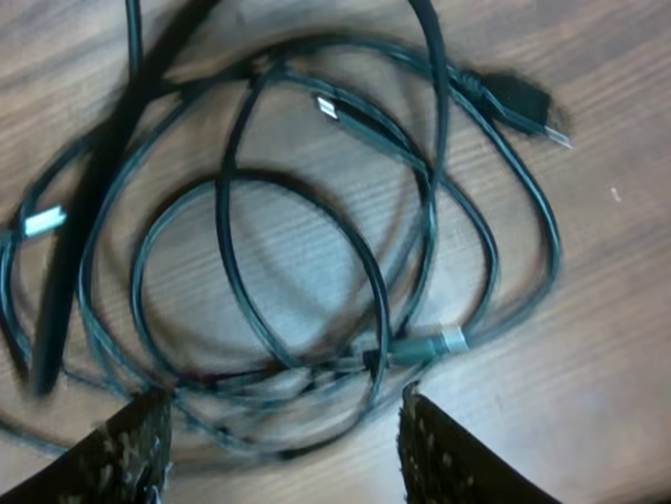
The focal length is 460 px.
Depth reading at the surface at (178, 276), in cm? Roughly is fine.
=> about 18 cm
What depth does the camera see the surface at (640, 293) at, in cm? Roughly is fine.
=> about 22 cm
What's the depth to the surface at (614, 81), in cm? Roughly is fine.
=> about 17 cm
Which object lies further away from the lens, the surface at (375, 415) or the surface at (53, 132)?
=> the surface at (375, 415)
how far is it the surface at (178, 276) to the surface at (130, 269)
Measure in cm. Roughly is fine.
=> about 2 cm
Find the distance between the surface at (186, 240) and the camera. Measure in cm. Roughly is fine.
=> about 17 cm
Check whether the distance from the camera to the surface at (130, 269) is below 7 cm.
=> no
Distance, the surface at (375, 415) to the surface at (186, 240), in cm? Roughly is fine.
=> about 13 cm
